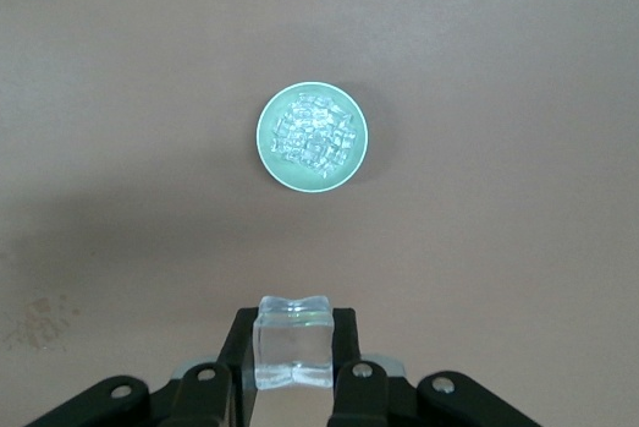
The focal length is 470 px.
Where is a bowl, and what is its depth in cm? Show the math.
Pixel: (297, 178)
Edge pixels: (257, 137), (367, 137)
Apparent size = 367 − 257 = 110 px
Physical size ≈ 13.4 cm
Depth = focal length × physical size ÷ apparent size = 470 × 13.4 ÷ 110 = 57.3 cm
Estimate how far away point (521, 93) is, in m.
0.604
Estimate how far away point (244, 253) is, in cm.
64.8
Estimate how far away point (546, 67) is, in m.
0.598
